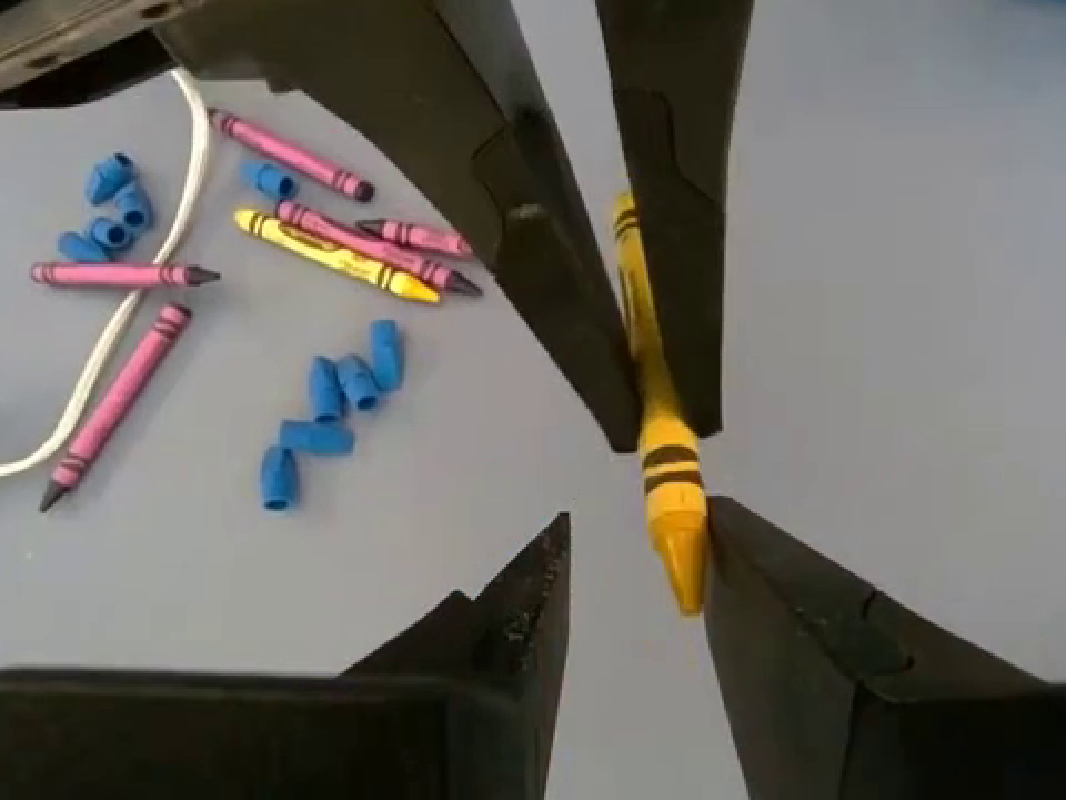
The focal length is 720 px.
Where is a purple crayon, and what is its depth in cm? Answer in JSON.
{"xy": [169, 323], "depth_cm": 27.5}
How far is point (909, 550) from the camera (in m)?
0.23
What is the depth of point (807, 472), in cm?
23.7
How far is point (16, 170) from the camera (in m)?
0.31
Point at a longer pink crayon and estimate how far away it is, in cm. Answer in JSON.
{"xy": [436, 274], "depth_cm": 26.5}
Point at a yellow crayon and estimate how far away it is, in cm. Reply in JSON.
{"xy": [258, 223], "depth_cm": 28.0}
